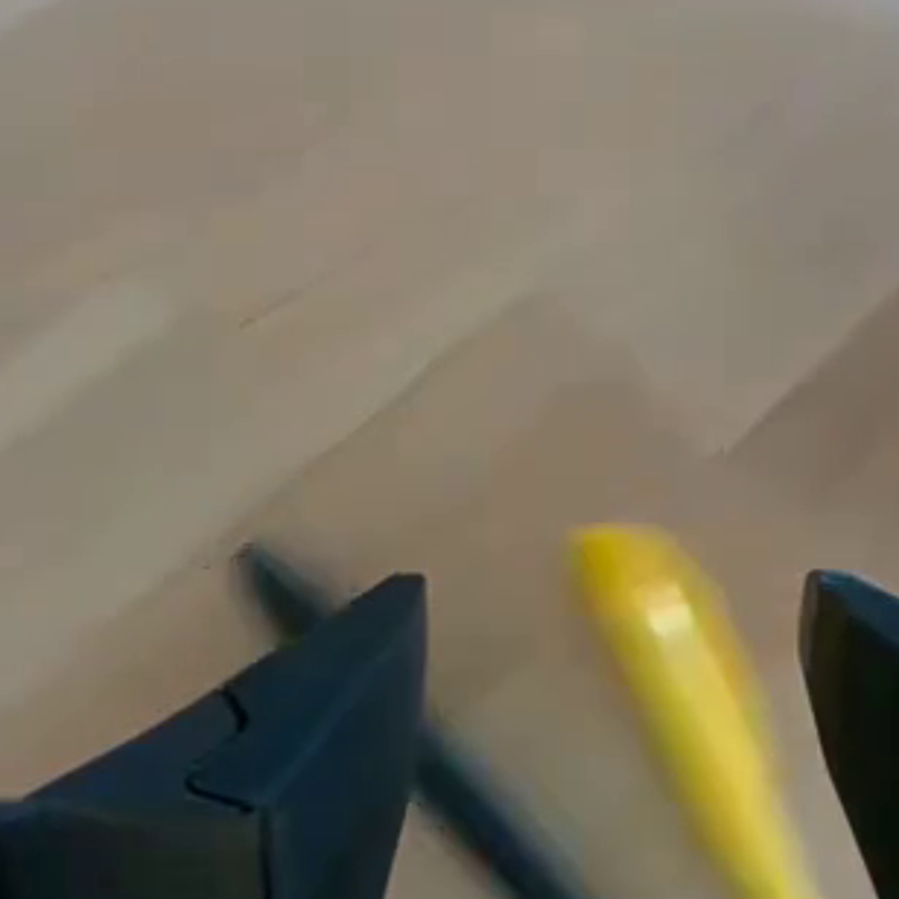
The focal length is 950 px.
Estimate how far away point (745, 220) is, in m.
0.19
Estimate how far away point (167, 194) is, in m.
0.17
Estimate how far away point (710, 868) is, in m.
0.16
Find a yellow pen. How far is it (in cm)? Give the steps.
Position in the image: (655, 602)
Edge pixels: (670, 767), (762, 723)
Apparent size = √((762 − 670)² + (767 − 723)²) = 102 px
Real size ≈ 1.8 cm
Distance = focal length × real size / apparent size = 950 × 1.8 / 102 = 16.8 cm
